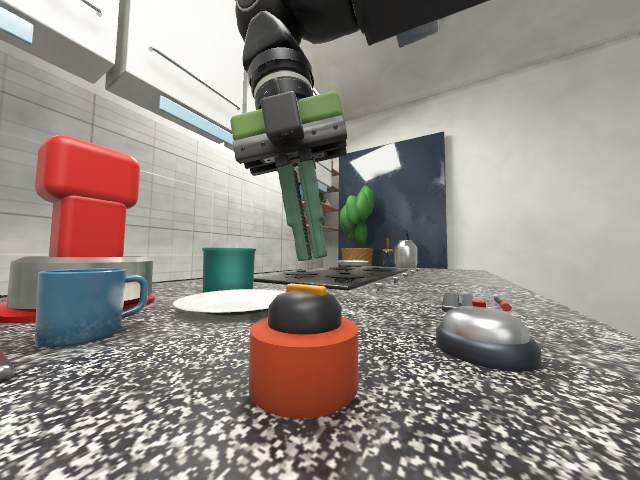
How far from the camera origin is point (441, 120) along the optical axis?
113.82 inches

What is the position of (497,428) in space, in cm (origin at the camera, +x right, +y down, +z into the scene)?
(12.7, 13.5, 16.4)

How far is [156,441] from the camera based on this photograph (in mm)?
150

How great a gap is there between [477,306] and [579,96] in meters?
3.415

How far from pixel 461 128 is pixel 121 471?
11.607ft

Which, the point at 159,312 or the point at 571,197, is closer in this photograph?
the point at 159,312

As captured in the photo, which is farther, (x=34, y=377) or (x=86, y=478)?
(x=34, y=377)

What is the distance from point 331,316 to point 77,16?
123.7cm

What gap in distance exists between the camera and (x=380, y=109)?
10.720ft

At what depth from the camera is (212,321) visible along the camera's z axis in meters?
0.414

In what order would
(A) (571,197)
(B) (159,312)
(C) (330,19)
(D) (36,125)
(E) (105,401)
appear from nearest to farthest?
(E) (105,401)
(C) (330,19)
(B) (159,312)
(D) (36,125)
(A) (571,197)

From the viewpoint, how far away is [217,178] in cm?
195.5

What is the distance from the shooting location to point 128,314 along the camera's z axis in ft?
1.235

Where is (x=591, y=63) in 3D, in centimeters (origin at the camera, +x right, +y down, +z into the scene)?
(266.5, -173.3, 225.3)

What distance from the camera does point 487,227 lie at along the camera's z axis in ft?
8.499

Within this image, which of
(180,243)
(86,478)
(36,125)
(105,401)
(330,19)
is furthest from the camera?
(180,243)

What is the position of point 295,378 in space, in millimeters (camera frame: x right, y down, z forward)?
(-19, 105, 174)

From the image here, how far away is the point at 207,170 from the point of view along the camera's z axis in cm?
187.6

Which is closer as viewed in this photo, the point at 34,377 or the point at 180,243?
the point at 34,377

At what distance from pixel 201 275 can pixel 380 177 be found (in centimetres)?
246.1

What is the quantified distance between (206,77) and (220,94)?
0.104 metres

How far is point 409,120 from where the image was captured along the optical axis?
3.086m

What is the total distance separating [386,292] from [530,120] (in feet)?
9.929
